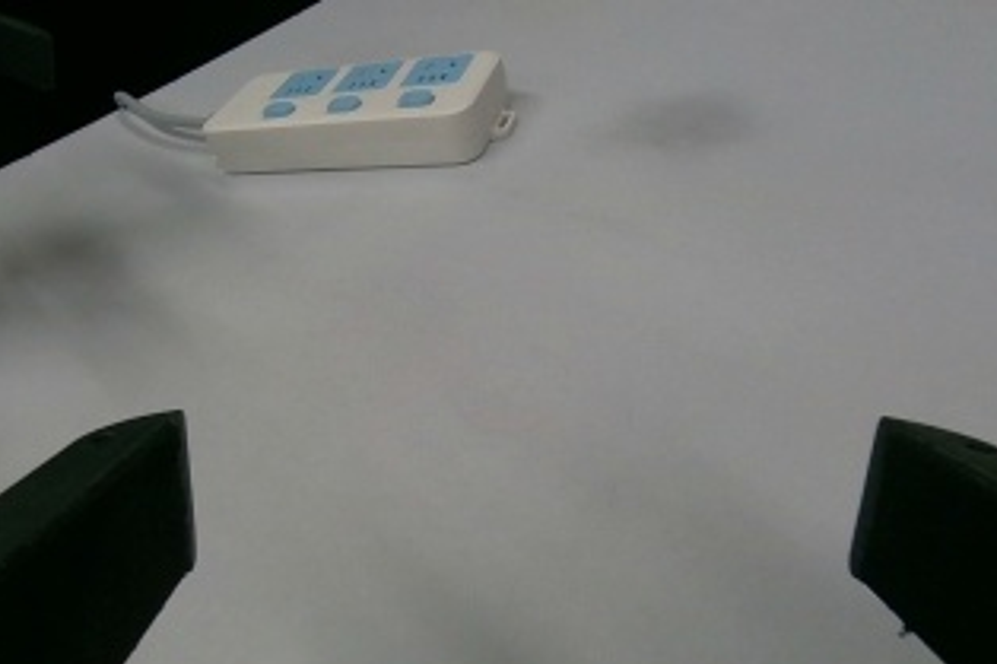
[request] what length is the strip located at (357,112)
(in millimetres) Digits only.
[reply] 170
